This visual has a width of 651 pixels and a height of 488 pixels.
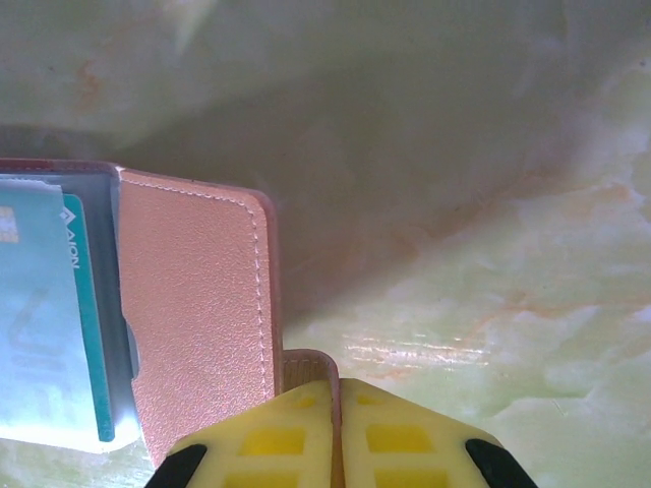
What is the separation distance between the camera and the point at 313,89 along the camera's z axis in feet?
0.352

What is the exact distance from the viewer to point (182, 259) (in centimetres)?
10.3

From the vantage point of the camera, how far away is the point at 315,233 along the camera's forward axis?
0.118 meters

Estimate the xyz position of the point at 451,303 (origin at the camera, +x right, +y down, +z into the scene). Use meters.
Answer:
(0.036, 0.017, 0.115)

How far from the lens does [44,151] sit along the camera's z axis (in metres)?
0.130

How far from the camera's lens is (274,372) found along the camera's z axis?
10.1 centimetres

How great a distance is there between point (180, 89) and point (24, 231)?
0.061 m

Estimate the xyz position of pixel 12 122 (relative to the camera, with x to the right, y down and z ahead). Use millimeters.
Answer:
(-104, -40, 129)

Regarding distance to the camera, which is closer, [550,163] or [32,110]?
[550,163]

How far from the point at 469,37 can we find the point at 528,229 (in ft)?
0.168

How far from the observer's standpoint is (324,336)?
0.415ft

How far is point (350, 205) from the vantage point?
0.114 metres

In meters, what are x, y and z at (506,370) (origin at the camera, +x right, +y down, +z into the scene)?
(0.053, 0.038, 0.117)

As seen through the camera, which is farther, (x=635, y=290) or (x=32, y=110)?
(x=32, y=110)

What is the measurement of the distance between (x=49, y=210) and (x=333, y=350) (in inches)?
3.64

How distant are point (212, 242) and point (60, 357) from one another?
0.071 meters

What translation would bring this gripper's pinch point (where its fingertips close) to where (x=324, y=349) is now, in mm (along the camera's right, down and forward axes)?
(-3, -3, 35)

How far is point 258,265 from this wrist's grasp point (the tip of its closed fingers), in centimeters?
3.7

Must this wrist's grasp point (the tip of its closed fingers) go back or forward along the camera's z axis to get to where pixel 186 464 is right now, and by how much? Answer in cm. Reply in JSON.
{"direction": "back", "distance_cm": 3.4}

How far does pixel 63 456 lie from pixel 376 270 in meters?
0.162

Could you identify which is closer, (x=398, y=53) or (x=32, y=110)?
(x=398, y=53)

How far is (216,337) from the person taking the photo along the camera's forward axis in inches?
4.11

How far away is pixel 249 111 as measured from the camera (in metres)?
0.112

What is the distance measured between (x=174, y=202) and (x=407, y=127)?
0.208 ft

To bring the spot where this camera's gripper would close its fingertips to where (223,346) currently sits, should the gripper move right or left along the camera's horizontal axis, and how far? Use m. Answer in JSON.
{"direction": "left", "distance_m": 0.029}
